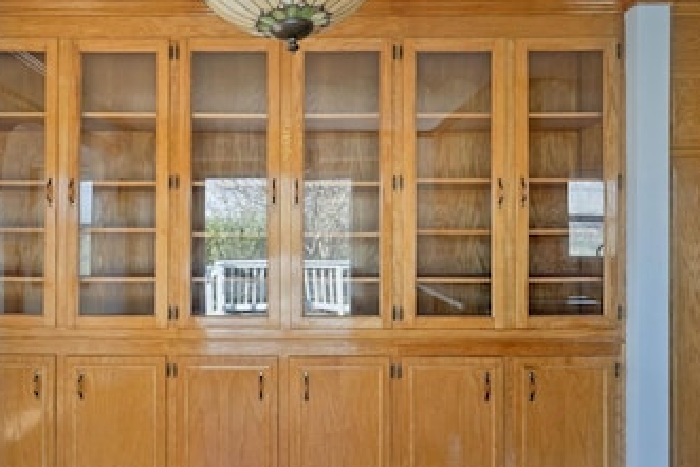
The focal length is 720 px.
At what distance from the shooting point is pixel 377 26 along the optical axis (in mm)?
3274

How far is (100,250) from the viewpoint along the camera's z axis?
322 cm

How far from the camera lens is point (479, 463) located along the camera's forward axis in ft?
10.7

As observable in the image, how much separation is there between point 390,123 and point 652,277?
1.33 meters

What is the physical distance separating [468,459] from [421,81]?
5.66ft

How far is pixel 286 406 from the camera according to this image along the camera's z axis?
10.5 feet

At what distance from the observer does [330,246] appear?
3300 mm

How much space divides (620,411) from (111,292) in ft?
7.77

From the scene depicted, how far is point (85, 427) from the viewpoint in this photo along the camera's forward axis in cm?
314

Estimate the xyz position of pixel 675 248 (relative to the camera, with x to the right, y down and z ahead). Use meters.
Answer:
(1.47, 0.07, 3.39)

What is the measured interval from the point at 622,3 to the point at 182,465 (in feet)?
9.37

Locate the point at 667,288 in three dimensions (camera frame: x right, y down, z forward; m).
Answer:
(1.38, 0.24, 3.28)

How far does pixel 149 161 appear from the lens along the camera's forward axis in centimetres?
325

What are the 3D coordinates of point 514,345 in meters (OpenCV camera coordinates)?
(0.73, 0.50, 3.28)

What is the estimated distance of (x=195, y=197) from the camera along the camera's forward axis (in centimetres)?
324

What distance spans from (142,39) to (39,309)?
52.1 inches

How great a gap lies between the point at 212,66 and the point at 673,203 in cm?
219

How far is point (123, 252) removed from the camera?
127 inches
